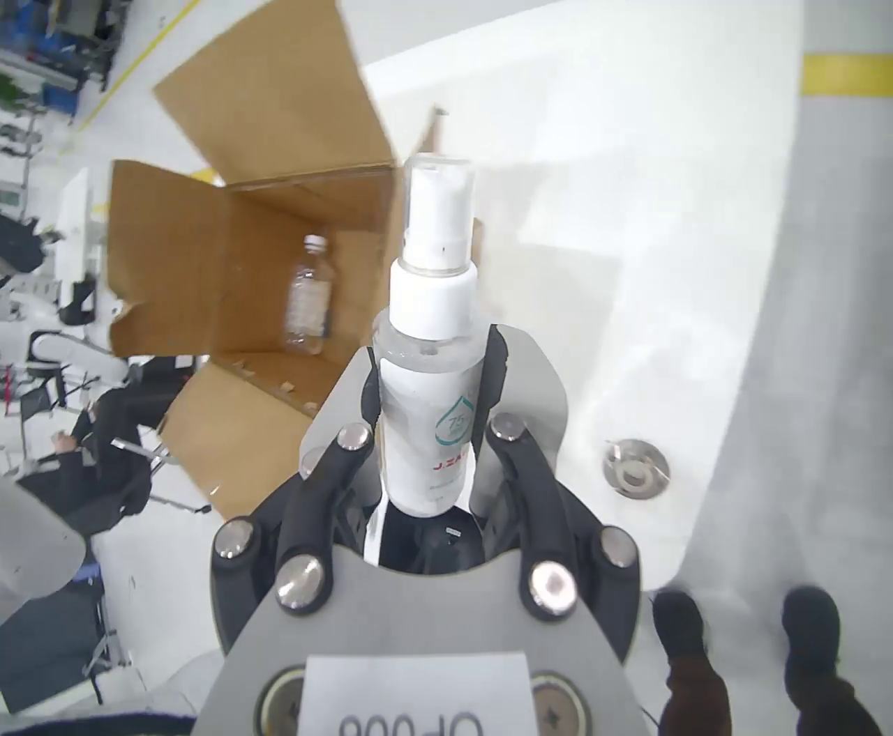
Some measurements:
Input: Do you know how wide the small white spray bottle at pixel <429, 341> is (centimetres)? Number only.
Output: 3.7
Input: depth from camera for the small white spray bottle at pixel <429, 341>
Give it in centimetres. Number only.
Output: 9.8
